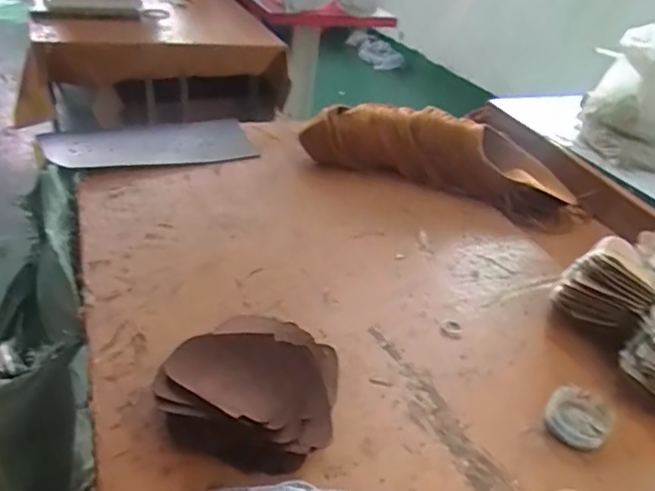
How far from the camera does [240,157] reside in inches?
40.09

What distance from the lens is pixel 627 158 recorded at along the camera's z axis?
1033 millimetres

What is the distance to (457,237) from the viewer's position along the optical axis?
2.860ft

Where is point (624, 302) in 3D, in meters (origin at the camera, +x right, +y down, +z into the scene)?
(0.372, 0.071, 0.682)

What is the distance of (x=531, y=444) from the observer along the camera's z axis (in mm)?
567

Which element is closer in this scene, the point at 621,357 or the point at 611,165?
the point at 621,357

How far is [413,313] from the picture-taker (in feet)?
2.357

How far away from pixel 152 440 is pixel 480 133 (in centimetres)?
76.0

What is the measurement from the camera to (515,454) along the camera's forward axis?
21.85 inches

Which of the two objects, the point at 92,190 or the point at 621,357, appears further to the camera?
the point at 92,190

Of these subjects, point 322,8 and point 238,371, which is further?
point 322,8

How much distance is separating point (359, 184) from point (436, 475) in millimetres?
573

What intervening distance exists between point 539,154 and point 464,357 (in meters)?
0.723

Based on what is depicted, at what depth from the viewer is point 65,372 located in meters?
0.659

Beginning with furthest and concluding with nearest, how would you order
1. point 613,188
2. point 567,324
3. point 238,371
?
1. point 613,188
2. point 567,324
3. point 238,371

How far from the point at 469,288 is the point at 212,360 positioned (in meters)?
0.401

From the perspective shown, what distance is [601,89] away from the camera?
113.5 cm

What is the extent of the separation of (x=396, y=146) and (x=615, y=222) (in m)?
0.432

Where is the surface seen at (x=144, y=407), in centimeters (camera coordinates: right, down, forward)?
(-18.1, 16.0, 53.9)

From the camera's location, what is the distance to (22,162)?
216.5 centimetres

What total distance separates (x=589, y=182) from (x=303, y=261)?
0.631m

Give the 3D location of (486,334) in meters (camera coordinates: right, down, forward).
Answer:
(0.205, 0.115, 0.704)

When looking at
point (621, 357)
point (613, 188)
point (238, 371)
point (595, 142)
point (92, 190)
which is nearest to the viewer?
point (238, 371)
